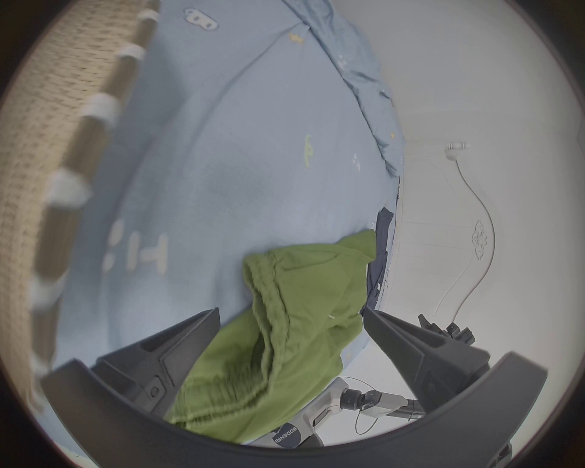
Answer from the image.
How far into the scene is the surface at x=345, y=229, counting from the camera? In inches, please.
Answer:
Approx. 12.9 in.
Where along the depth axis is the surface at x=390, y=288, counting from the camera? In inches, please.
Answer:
Approx. 33.3 in.
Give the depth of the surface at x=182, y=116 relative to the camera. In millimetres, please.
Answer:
Approx. 91 mm.
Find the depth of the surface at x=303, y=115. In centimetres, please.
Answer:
Approx. 20.1 cm.
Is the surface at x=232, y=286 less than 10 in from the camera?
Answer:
Yes.
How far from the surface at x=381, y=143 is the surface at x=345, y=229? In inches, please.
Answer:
Approx. 18.3 in.
